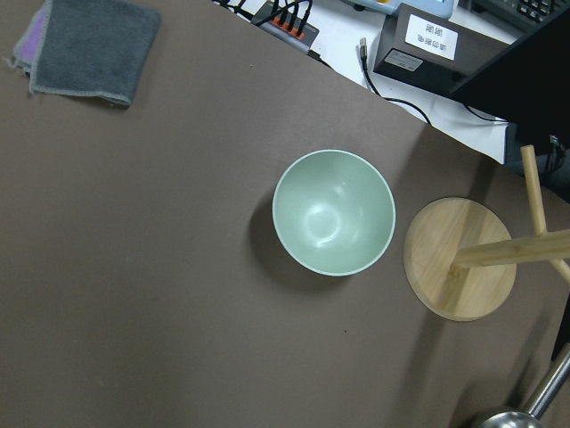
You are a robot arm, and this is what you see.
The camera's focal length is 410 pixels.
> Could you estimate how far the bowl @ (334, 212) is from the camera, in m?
Close to 0.47 m.
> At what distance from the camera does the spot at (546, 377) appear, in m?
About 0.46 m.
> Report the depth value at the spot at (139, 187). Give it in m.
0.45 m, roughly.
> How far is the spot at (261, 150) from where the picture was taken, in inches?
About 19 in from the camera.
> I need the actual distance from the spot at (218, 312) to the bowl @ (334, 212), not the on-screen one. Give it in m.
Roughly 0.17 m.
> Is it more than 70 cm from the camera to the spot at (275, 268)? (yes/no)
no
